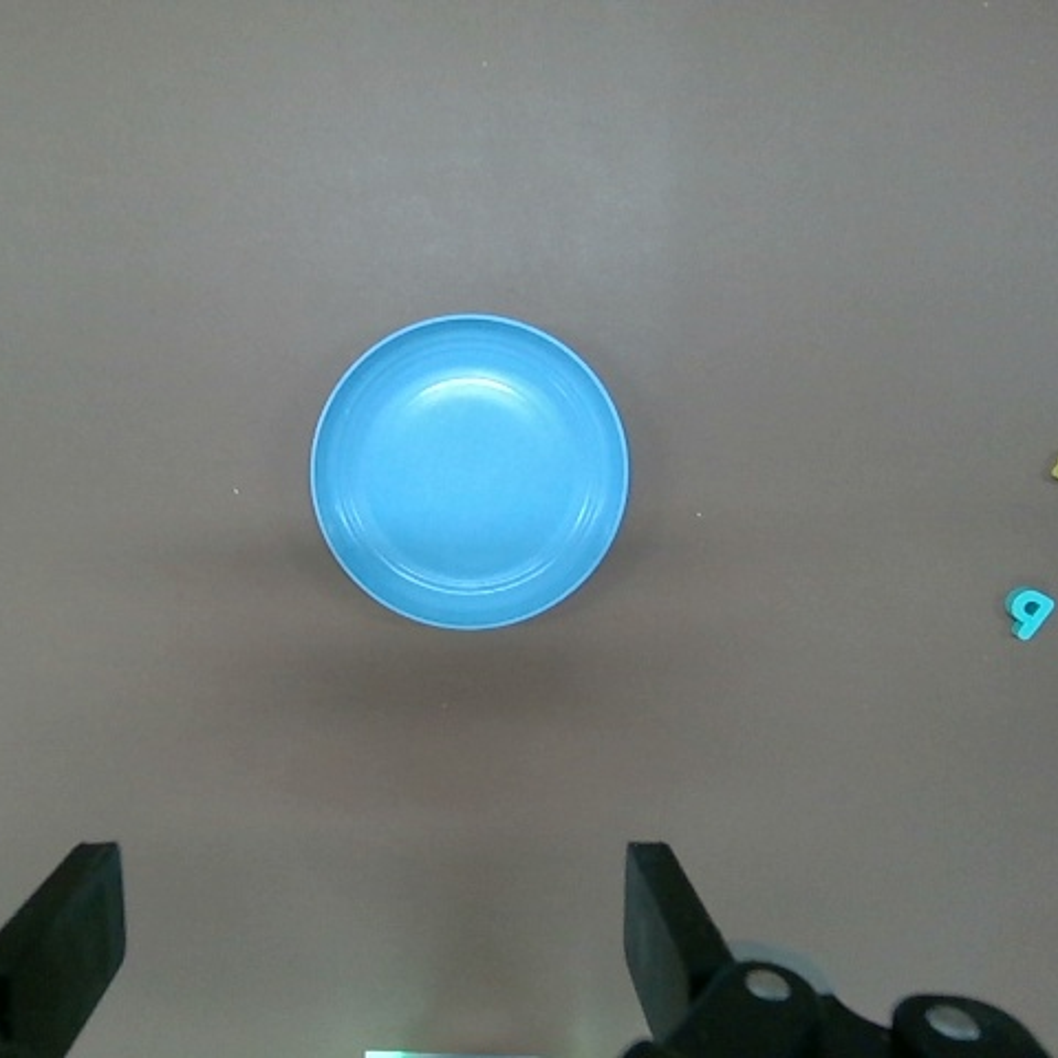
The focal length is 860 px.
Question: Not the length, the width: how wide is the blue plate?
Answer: 19.6 cm

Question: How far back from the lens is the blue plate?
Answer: 54.5 cm

